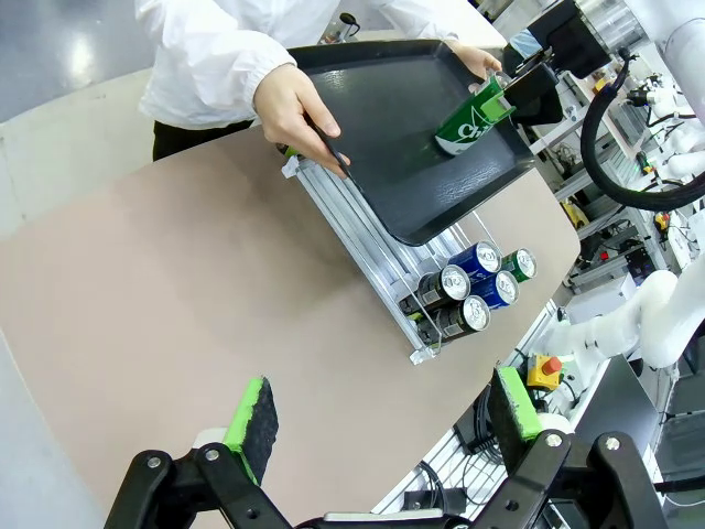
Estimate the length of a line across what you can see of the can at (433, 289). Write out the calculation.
Actual size ≈ 4.9 cm
Edge pixels: (428, 274), (439, 307)
Size in pixels = √((439 − 428)² + (307 − 274)²) = 35 px
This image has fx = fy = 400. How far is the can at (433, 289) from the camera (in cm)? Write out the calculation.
Distance from the camera = focal length × actual size / size in pixels = 400 × 4.9 / 35 = 56.0 cm
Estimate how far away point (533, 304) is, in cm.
80.2
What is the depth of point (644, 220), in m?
1.80
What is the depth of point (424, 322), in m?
0.60
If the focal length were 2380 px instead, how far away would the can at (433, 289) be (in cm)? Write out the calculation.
Distance from the camera = focal length × actual size / size in pixels = 2380 × 4.9 / 35 = 333.2 cm
